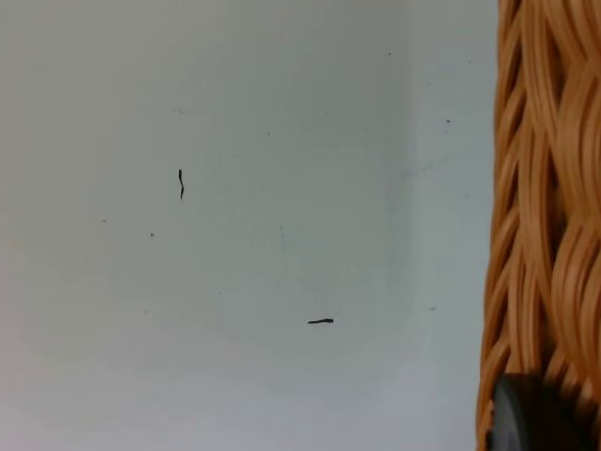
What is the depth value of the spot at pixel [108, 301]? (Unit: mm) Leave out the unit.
310
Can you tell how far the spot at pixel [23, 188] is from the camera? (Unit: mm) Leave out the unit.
293
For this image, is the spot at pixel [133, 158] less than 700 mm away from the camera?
Yes
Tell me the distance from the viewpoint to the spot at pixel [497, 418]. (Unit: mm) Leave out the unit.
105
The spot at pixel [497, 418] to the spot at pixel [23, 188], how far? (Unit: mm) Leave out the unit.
243
